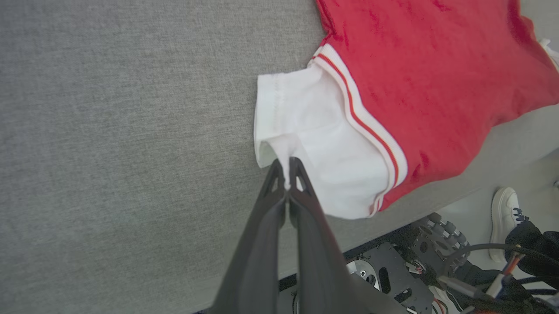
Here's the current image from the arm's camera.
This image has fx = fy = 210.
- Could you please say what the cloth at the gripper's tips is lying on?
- On a grey surface
- Quick one: depth of the point at 245,33 in inches?
- Approx. 5.6 inches.
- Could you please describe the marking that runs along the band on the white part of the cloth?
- A red stripe runs along the white band.
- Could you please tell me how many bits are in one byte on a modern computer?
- Eight bits
- How far does the camera sit from the spot near 314,148 in inches?
- Approx. 5.8 inches.
- Tell me how far it is between the point at 245,33 and the spot near 314,148. Give it in inches.
- Approx. 3.6 inches.
- Taking depth into account, what's the distance between the point at 497,87 and the point at 283,194 in inches?
- Approx. 11.7 inches.
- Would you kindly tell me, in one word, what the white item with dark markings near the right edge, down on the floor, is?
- Shoe
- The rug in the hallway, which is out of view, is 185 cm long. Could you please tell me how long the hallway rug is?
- The hallway rug is 185 cm long.
